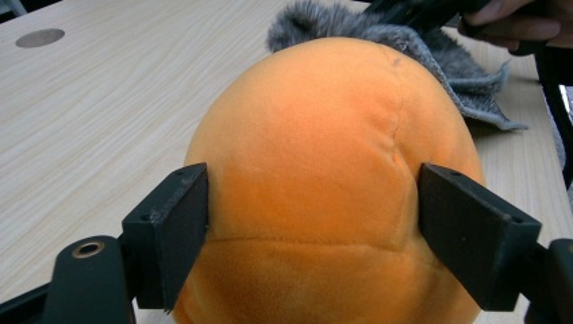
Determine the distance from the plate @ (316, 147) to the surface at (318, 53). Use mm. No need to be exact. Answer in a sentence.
I can't answer that: there isn't a plate in the photo.

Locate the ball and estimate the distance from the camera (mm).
(325, 168), 83 mm

